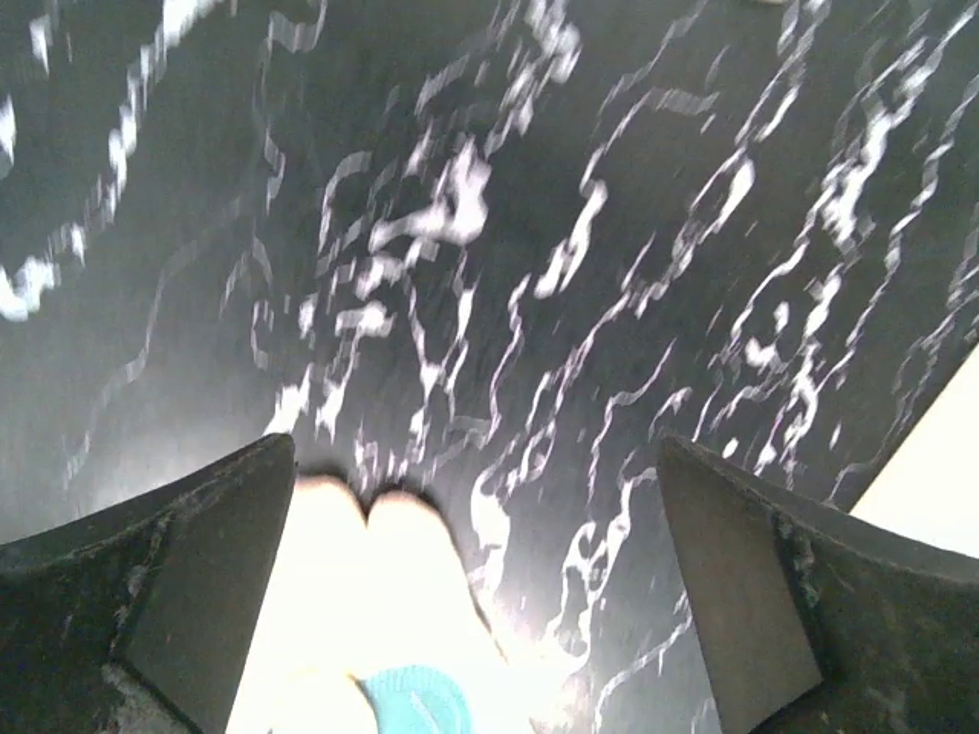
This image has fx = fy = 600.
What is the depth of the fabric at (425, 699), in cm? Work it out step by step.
Actual size ≈ 4.3 cm
Endpoints: (369, 699), (465, 699)
Apparent size = 465 - 369 = 96 px
Depth = focal length * actual size / apparent size = 600 * 4.3 / 96 = 26.9 cm
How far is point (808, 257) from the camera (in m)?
0.287
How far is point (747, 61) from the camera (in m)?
0.270
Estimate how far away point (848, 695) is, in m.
0.073
